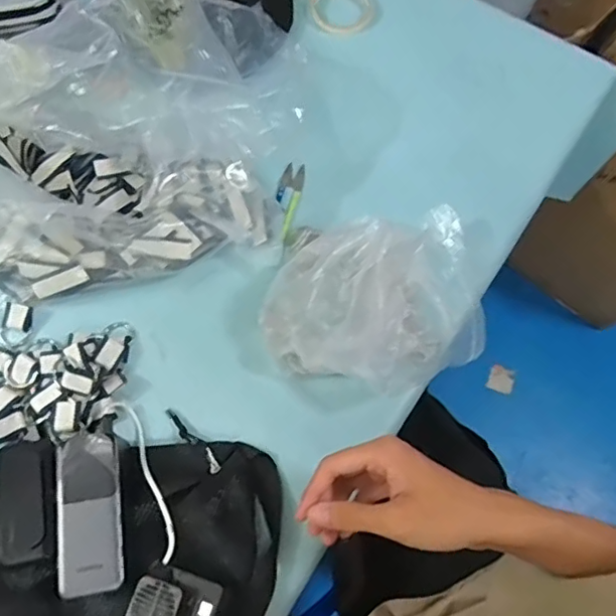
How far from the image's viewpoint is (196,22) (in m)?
0.63

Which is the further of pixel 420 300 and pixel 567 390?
pixel 567 390

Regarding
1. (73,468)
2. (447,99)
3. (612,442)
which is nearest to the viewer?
(73,468)

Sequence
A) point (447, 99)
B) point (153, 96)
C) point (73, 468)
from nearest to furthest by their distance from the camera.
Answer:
point (73, 468) → point (153, 96) → point (447, 99)

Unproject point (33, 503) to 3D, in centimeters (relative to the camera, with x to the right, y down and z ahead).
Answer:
(-24.1, 17.2, 49.9)

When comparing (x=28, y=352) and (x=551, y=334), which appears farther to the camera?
(x=551, y=334)

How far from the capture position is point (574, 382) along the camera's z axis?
138.5 centimetres

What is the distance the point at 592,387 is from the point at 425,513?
1.15 m

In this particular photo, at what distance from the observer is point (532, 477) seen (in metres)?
1.33

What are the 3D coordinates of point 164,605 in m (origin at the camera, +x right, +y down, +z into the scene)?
(-0.115, 0.239, 0.456)

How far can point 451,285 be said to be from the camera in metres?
0.58

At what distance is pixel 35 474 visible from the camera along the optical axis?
50.6 cm

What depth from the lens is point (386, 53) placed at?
0.74 m

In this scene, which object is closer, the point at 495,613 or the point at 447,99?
the point at 495,613

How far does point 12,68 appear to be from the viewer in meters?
0.53

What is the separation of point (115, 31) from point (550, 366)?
1.22m

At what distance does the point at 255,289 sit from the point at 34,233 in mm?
224

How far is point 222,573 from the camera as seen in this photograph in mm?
488

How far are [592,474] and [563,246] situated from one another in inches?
21.28

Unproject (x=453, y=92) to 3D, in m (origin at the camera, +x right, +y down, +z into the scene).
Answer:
(0.193, -0.287, 0.754)

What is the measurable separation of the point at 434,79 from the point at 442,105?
3.5cm

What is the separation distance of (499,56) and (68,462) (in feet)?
2.33

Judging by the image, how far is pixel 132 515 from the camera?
519 mm
